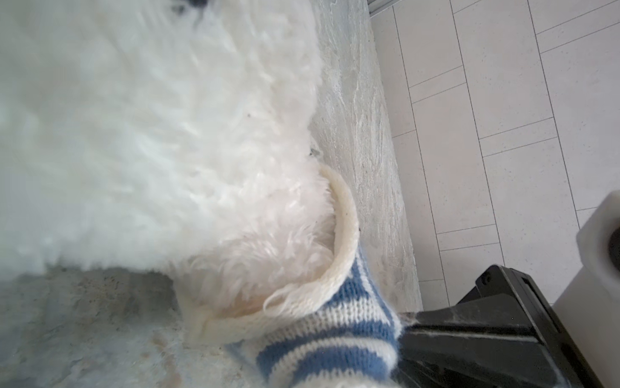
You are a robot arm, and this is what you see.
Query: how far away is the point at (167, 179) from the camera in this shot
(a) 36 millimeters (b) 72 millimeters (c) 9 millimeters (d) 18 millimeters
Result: (b) 72 millimeters
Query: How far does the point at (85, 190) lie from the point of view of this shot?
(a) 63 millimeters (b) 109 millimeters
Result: (a) 63 millimeters
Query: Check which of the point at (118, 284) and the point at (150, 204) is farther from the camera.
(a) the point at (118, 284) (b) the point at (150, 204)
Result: (a) the point at (118, 284)
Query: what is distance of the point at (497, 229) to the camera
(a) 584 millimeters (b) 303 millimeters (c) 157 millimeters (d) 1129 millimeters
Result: (a) 584 millimeters
